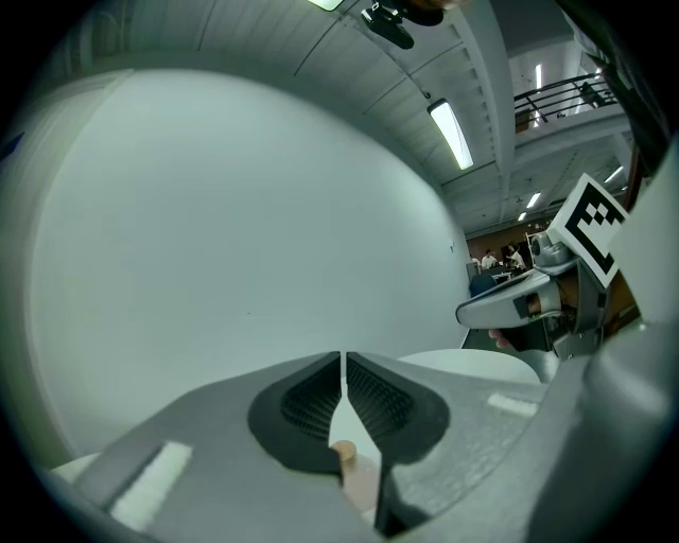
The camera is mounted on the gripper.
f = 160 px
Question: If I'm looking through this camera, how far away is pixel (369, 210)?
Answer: 30 in

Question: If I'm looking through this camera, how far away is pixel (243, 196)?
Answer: 15 in

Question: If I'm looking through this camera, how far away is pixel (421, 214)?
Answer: 48 in

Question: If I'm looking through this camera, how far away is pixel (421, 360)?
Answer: 17 in

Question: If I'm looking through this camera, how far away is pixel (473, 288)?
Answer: 77 in

